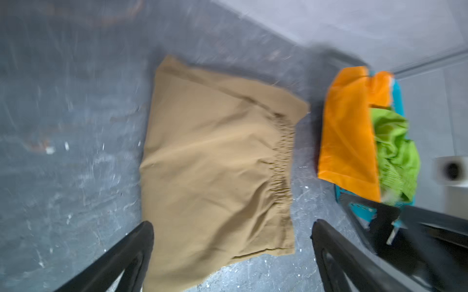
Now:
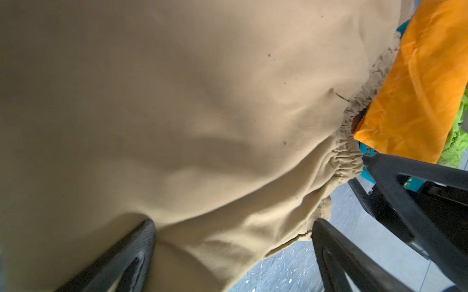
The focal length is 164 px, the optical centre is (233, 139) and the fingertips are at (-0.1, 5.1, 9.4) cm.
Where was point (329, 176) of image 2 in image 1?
[270, 203]
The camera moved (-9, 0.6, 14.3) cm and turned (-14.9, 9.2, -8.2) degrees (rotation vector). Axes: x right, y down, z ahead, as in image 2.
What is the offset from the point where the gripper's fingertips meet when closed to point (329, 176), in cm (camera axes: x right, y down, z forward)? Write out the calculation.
Match in image 1: (270, 203)
Lens distortion: small
Corrected for the turn = (270, 203) rotated by (14.9, -9.2, 8.2) degrees = (236, 159)
Disparity in x = 236 - 329 = -93 px
Pixels from centre = 236 - 233 = 3 px
Depth = (focal length · move right - pixels from centre · move ahead) / disparity = (164 · (-9) - 3 · 14.3) / (-93) = (-1476 - 42.9) / (-93) = -1518.9 / (-93) = 16.3 cm
Right of the camera ≈ 9.5 cm
Down from the camera ≈ 3.4 cm
Offset = (right, down, depth) - fingertips = (9.5, 3.4, 16.3) - (-0.1, 5.1, 9.4) = (9.6, -1.7, 6.9) cm
Between the fingers? no
